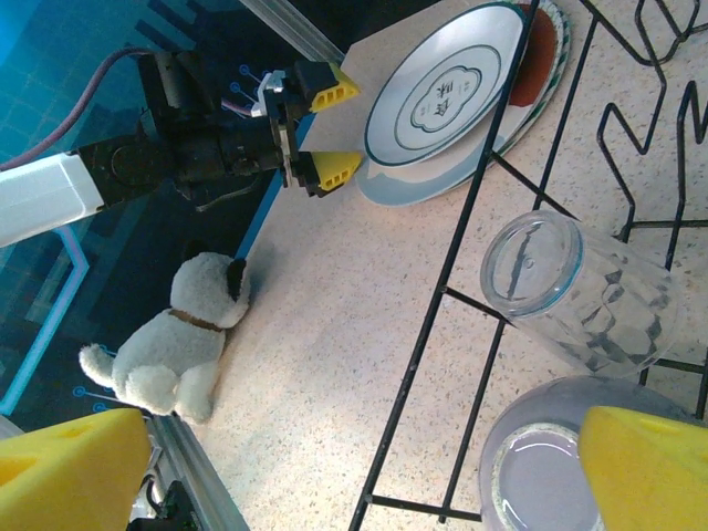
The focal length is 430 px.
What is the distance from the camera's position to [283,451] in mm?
453

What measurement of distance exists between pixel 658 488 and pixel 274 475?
43.8cm

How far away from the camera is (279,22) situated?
0.776 metres

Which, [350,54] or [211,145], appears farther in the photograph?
[350,54]

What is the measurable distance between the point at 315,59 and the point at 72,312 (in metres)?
0.620

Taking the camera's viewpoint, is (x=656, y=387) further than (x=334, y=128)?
No

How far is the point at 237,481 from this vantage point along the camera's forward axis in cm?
49.1

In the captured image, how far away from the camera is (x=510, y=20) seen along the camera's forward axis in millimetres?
414

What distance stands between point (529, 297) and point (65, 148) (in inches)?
27.69

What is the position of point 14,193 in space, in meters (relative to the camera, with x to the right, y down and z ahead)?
(-0.286, -0.064, 0.359)

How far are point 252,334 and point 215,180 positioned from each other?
9.57 inches

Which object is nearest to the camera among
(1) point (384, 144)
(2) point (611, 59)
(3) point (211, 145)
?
(2) point (611, 59)

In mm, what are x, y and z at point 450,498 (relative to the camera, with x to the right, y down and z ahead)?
(51, 123, 231)

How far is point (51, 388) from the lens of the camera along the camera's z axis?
67.8cm

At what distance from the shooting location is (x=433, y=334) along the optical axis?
1.214 ft

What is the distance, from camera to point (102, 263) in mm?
691

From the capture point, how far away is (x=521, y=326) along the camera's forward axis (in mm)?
217

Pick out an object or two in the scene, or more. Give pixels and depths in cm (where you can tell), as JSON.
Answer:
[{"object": "lavender bowl", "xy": [531, 470], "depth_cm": 18.1}, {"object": "clear glass", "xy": [586, 292]}]
